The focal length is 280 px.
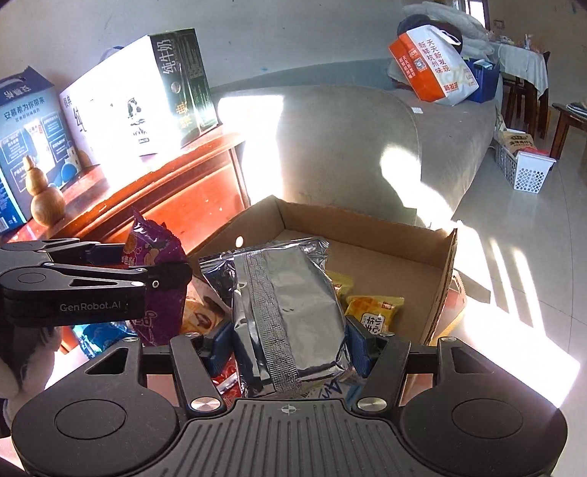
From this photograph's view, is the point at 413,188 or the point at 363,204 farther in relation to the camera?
the point at 363,204

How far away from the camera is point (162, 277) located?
0.168 metres

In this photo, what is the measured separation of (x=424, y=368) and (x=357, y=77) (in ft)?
4.488

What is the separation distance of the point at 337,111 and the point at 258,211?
7.47 inches

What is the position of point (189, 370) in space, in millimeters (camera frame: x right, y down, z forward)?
(-29, 36, 69)

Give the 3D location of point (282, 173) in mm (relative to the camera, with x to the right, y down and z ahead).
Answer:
(-18, -106, 457)

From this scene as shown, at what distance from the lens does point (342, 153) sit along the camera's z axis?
0.358m

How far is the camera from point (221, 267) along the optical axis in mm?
136

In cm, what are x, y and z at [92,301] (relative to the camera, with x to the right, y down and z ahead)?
(-9.6, 2.9, 10.8)

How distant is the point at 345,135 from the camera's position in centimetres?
34.1

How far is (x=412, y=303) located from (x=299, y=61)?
1037mm

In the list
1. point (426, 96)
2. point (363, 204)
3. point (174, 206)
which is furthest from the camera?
point (426, 96)

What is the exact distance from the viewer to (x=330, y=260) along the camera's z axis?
39.9 cm

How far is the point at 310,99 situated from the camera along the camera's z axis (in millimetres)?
347

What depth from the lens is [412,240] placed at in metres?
0.346

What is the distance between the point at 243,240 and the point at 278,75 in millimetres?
788

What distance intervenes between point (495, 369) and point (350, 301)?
250 mm

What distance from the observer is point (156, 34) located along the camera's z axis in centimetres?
30.1

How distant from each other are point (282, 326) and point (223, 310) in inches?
9.32

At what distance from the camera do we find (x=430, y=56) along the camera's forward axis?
2.907 feet

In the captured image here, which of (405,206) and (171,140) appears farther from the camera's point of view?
(171,140)

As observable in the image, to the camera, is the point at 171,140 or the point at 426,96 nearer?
the point at 171,140

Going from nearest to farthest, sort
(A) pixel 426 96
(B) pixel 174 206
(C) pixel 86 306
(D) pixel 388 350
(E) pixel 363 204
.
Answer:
(D) pixel 388 350
(C) pixel 86 306
(E) pixel 363 204
(B) pixel 174 206
(A) pixel 426 96
